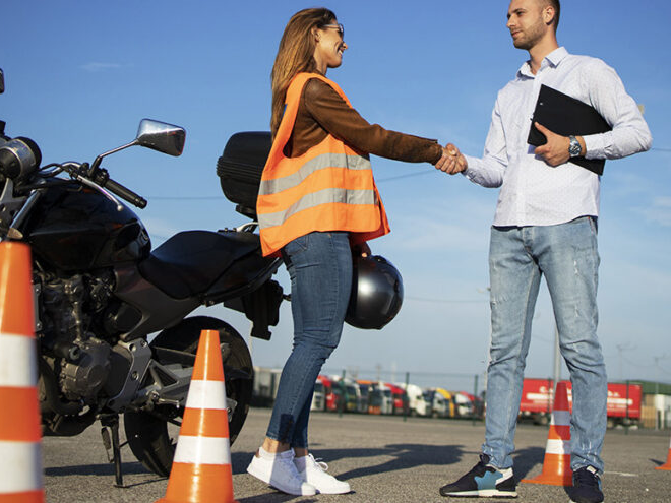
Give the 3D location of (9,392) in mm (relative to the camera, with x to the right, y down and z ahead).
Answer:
(-641, 278, 1650)

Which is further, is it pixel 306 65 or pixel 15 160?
pixel 306 65

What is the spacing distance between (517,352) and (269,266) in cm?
143

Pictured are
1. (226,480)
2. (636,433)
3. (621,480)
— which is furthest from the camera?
(636,433)

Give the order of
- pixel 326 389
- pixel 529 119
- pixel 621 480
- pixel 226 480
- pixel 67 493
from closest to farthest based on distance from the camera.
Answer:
pixel 226 480
pixel 67 493
pixel 529 119
pixel 621 480
pixel 326 389

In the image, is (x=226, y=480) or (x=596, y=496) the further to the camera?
(x=596, y=496)

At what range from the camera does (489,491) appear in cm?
382

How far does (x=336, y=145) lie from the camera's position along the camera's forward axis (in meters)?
3.84

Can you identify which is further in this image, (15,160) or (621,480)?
(621,480)

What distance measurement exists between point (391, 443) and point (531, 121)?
5951mm

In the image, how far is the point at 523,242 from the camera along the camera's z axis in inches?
158

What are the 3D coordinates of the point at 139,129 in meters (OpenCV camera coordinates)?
(-0.83, -0.51, 3.54)

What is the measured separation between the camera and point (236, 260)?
14.4 ft

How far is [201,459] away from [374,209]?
4.99ft

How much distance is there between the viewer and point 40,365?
3.37m

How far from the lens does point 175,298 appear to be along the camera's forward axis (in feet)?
13.5

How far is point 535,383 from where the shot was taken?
39.3 meters

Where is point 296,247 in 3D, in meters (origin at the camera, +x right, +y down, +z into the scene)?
(-0.17, -0.02, 3.71)

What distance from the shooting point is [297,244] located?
3709 mm

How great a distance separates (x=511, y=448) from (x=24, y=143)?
8.43ft

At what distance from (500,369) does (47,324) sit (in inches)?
82.3

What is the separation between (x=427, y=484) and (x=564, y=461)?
46.6 inches

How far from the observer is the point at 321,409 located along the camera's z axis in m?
34.8
